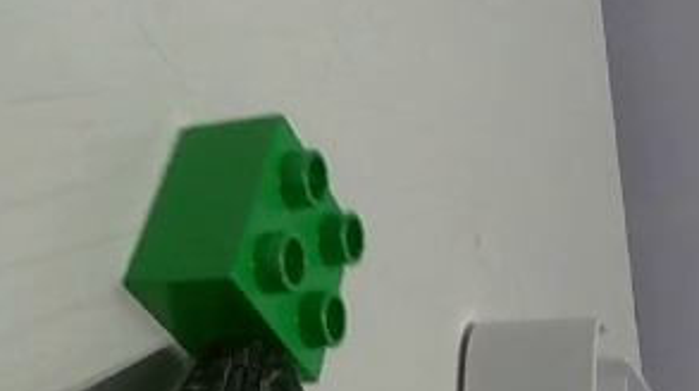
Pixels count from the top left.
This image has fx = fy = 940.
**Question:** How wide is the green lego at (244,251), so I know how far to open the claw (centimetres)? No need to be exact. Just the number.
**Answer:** 3

